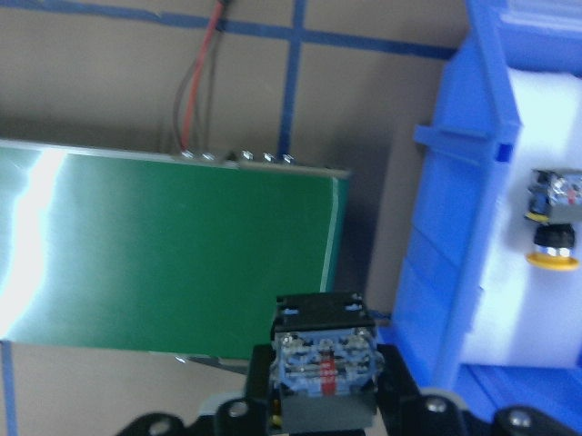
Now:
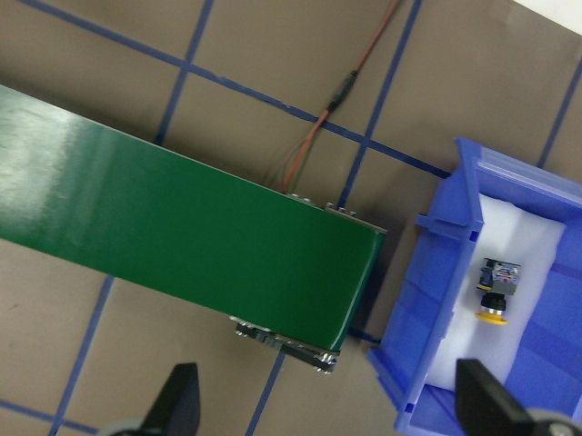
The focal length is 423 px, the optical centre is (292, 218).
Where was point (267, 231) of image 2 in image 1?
[158, 221]
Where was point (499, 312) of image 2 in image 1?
[565, 252]
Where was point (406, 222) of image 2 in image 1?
[392, 144]
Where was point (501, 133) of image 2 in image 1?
out of view
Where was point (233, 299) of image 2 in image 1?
[144, 329]
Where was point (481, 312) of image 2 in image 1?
[536, 255]
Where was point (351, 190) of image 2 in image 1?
[294, 116]
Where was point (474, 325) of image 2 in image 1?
[527, 275]
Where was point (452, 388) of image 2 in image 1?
[509, 361]
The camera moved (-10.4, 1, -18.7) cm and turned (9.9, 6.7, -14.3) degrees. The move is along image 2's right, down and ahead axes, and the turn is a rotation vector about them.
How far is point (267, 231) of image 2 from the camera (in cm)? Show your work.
Same point in image 1: (158, 221)
Lens distortion: small
Without the rotation = (158, 221) rotated by (-9.9, -6.7, 14.3) degrees = (94, 254)
Disparity in x = 94 - 267 = -173 px
Pixels from centre = 94 - 292 = -198 px
Depth = (focal length * move right - pixels from centre * move ahead) / disparity = (423 * (-10.4) - (-198) * (-18.7)) / (-173) = (-4399.2 - 3702.6) / (-173) = -8101.8 / (-173) = 46.8 cm
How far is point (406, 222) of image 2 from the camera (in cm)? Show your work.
Same point in image 1: (392, 144)
Lens distortion: small
Without the rotation = (392, 144) rotated by (-9.9, -6.7, 14.3) degrees = (346, 238)
Disparity in x = 346 - 406 = -60 px
Pixels from centre = 346 - 292 = 54 px
Depth = (focal length * move right - pixels from centre * move ahead) / disparity = (423 * (-10.4) - 54 * (-18.7)) / (-60) = (-4399.2 - (-1009.8)) / (-60) = -3389.4 / (-60) = 56.5 cm
